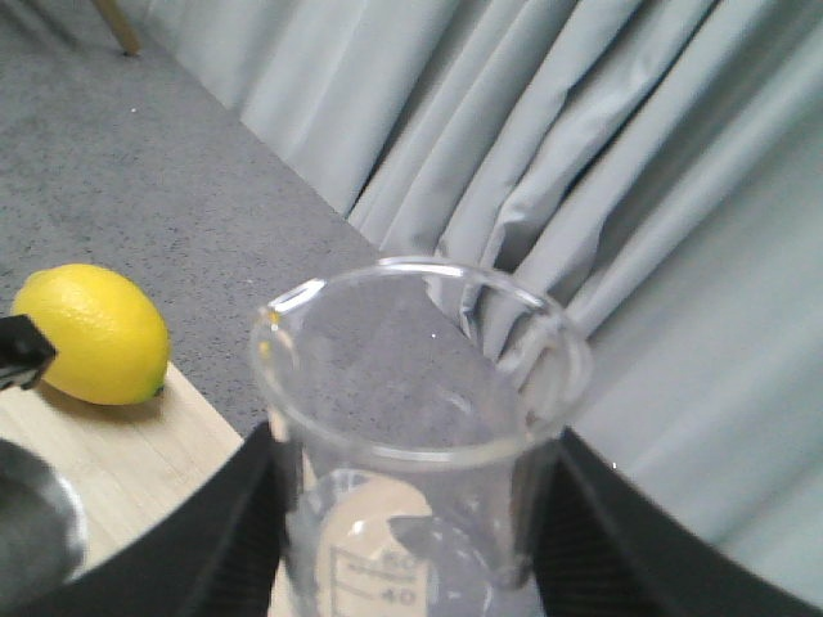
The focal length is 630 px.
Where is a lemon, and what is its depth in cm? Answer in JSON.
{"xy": [107, 330], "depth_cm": 32.1}
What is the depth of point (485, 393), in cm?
11.5
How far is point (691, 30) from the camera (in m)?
0.500
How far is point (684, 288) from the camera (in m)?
0.586
